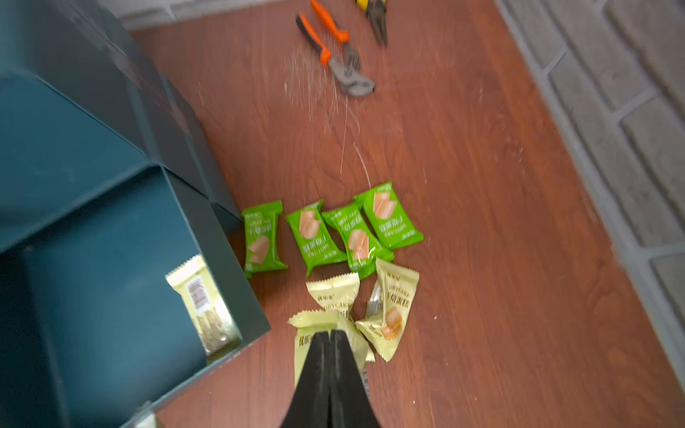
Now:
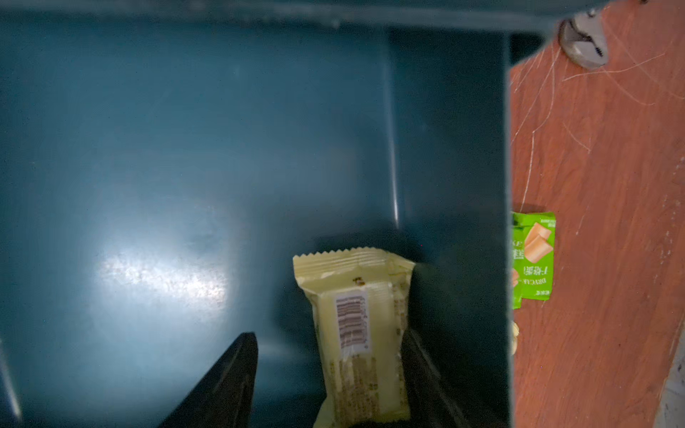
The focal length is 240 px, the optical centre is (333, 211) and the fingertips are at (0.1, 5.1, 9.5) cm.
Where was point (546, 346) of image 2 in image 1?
[454, 273]
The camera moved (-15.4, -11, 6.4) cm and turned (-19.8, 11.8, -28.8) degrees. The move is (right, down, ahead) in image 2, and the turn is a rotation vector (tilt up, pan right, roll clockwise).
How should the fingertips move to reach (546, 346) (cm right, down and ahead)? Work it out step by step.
Match in image 1: (454, 273)
Lens distortion: small
Corrected for the turn = (454, 273) rotated by (19.8, -11.8, 28.8) degrees = (374, 223)
Parallax in x = 374 − 546 = -172 px
Pixels from centre = 374 − 333 = 41 px
Depth = (focal length × move right − pixels from centre × move ahead) / parallax = (240 × (-15.4) − 41 × 6.4) / (-172) = (-3696 − 262.4) / (-172) = -3958.4 / (-172) = 23.0 cm
Right of the camera ≈ 20.5 cm
Down from the camera ≈ 12.1 cm
From the fingertips = (right, down, depth) − fingertips = (20.5, 12.1, 23.0) − (0.1, 5.1, 9.5) = (20.4, 7.0, 13.5) cm
Between the fingers? no
